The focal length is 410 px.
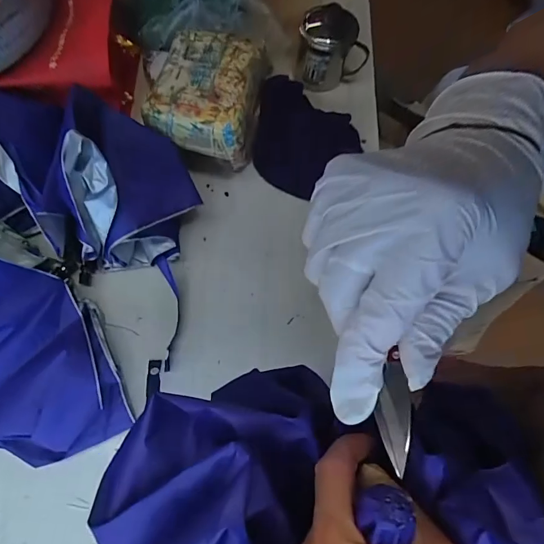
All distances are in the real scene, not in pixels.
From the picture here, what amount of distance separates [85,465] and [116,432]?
49 millimetres

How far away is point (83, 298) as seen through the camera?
47.3 cm

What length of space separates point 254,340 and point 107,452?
21.2cm

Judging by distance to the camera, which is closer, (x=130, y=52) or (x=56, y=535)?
(x=56, y=535)

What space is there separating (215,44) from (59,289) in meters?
0.346

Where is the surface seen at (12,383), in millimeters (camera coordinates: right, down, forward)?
(-277, 119, 397)

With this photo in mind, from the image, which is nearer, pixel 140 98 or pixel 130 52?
pixel 130 52

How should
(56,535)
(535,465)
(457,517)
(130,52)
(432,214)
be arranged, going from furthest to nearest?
1. (130,52)
2. (56,535)
3. (535,465)
4. (457,517)
5. (432,214)

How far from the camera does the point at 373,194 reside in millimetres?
160

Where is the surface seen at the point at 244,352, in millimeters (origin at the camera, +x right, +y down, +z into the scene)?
(-36, 100, 492)

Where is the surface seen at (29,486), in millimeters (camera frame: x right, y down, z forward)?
(-263, 233, 402)

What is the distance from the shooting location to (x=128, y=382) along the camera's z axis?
1.491 ft

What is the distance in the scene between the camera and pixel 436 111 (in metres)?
0.219

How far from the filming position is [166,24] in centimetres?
59.2

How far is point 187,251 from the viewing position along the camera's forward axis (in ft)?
1.740

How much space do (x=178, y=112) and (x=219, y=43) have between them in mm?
105

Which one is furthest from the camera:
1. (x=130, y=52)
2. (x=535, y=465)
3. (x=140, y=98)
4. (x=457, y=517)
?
(x=140, y=98)

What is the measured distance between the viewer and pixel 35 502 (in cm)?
39.9

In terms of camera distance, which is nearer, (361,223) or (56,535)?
(361,223)

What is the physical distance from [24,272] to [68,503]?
255 millimetres

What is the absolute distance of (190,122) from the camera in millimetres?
463

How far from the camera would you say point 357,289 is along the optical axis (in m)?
0.169

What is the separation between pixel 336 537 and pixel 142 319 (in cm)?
37.2
